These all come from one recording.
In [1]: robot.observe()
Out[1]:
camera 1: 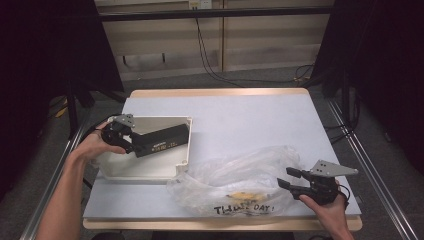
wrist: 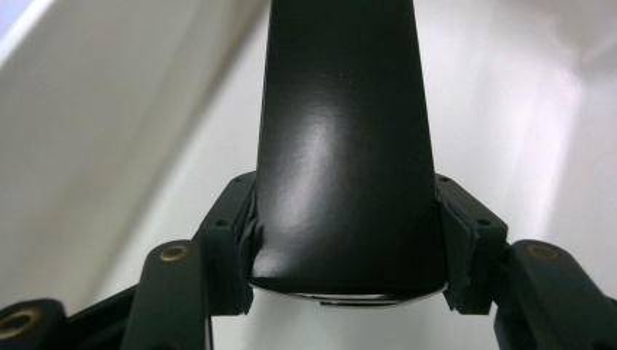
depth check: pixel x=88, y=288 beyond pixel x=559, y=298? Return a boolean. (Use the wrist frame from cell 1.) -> true
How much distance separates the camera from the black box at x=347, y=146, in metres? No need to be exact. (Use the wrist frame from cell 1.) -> 0.09 m
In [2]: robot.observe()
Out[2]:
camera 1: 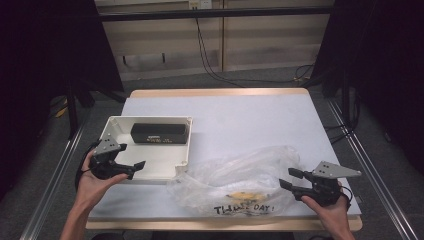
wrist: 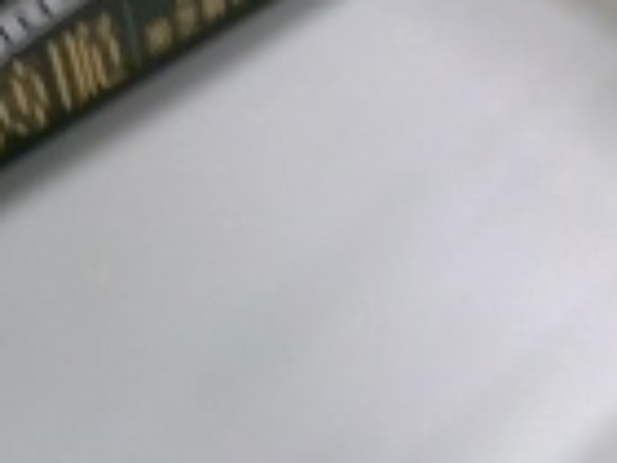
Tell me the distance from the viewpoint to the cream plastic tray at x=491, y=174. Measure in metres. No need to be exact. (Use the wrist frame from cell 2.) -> 0.22 m
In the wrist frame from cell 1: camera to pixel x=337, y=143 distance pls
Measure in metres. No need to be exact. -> 0.09 m
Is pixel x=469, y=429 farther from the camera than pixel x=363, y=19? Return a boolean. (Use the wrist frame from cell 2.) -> false
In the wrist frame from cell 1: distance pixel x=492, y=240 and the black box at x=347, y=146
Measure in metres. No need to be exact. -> 0.04 m
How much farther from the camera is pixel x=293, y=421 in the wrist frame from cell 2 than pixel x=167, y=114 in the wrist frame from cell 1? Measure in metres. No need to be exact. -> 0.04 m
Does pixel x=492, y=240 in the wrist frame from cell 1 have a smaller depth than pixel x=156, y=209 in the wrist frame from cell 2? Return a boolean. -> true
